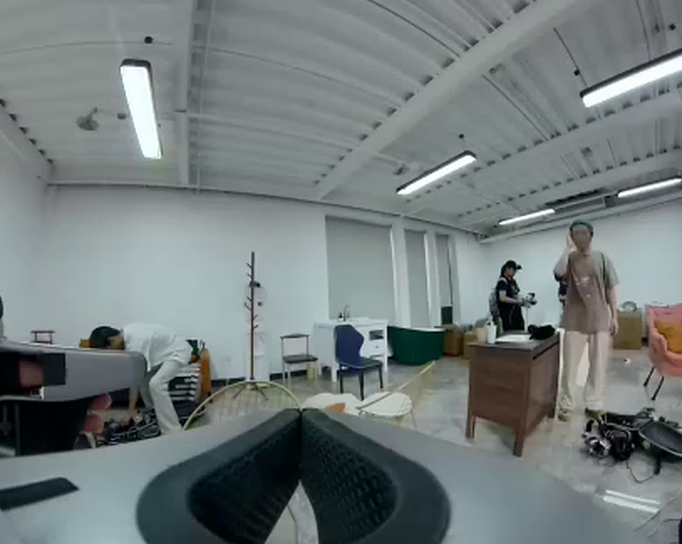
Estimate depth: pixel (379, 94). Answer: About 2.16 meters
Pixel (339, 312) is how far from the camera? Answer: About 4.22 meters
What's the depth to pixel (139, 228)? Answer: About 2.82 meters
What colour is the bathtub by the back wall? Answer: The bathtub is dark green.
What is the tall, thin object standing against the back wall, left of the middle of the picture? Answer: It is a coat rack with short pegs along its pole.
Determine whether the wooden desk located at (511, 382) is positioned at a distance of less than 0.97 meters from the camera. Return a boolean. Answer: False
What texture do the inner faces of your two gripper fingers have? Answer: A dimpled, grid-like texture
